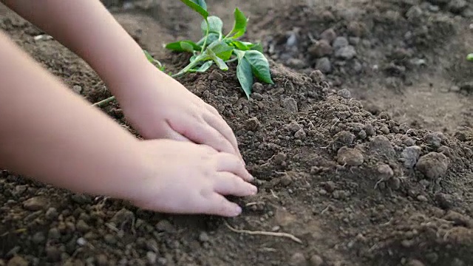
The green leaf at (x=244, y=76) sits 40.4 in from the camera.
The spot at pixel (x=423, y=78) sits 46.3 in from the camera.
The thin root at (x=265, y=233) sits 33.8 in from the camera.
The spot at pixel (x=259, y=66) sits 40.8 in from the camera.
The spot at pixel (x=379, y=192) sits 35.1 in from the camera.
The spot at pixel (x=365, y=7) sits 48.7 in from the camera.
